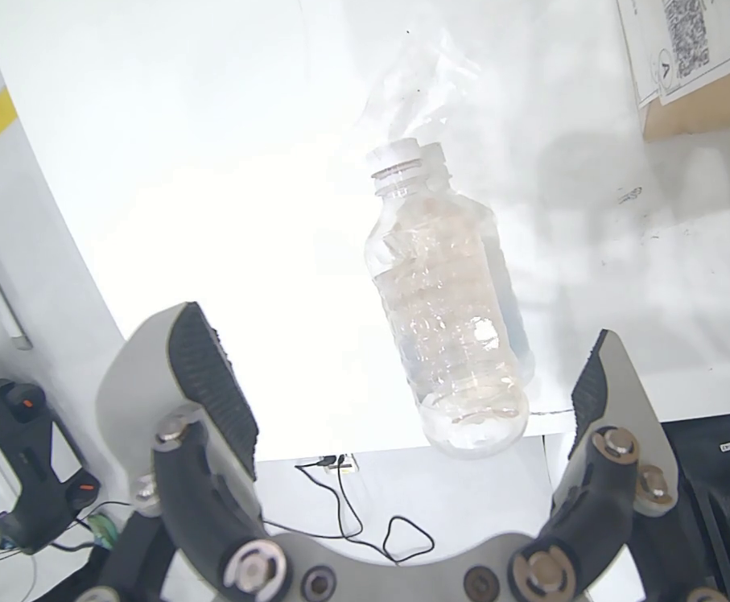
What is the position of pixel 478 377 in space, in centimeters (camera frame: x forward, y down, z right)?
(21.4, 4.4, 6.5)

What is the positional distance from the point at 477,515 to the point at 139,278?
3.613ft

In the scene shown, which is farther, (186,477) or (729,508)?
(729,508)

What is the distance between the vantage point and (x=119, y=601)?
66 mm

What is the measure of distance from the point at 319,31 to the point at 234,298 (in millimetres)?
198

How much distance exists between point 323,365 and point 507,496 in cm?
96.5

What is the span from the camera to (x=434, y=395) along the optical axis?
22.1 cm

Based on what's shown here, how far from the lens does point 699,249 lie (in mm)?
192

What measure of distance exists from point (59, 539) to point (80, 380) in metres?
1.10

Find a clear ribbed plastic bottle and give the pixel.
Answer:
(444,304)

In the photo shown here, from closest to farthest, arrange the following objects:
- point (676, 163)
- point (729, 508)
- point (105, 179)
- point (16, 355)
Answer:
point (676, 163) → point (105, 179) → point (729, 508) → point (16, 355)

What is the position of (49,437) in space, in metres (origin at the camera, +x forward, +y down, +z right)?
(1.547, 0.534, -1.241)

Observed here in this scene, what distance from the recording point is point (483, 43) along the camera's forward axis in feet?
0.67

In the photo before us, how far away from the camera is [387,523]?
119.9cm

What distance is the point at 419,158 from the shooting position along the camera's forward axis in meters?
0.20

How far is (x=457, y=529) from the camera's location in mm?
1110

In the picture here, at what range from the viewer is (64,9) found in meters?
0.29

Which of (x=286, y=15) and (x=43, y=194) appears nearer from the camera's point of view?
(x=286, y=15)
